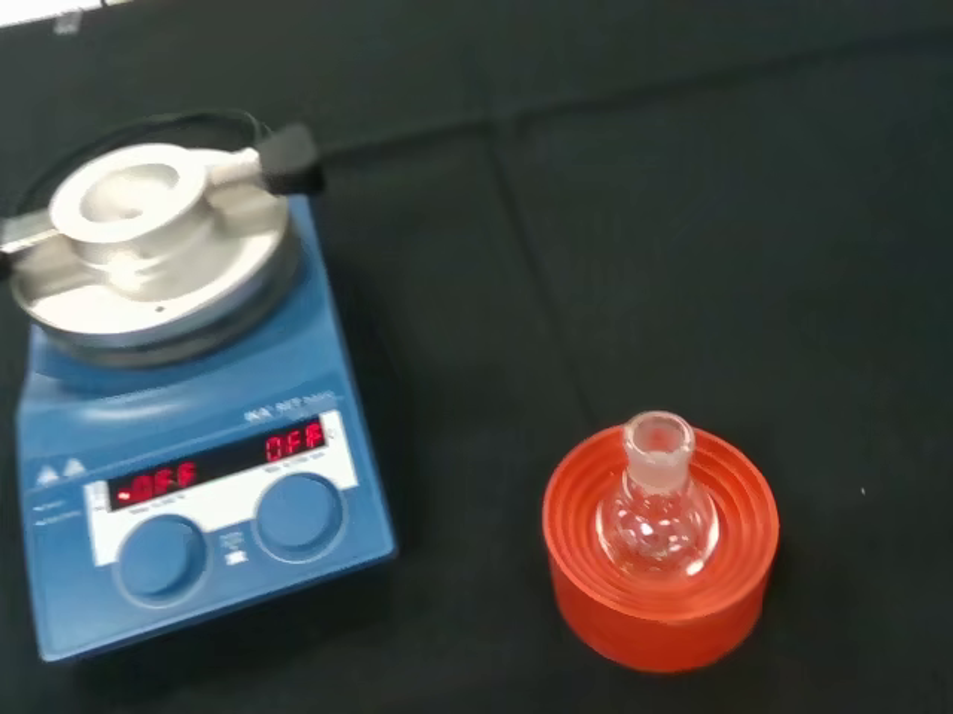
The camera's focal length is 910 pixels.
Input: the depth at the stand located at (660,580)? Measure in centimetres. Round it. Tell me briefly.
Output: From the viewpoint of this photo, the stand located at (660,580) is 37 centimetres away.
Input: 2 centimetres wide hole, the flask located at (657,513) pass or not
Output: no
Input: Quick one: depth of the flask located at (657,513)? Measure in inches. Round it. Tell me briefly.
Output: The distance between the lens and the flask located at (657,513) is 14 inches.
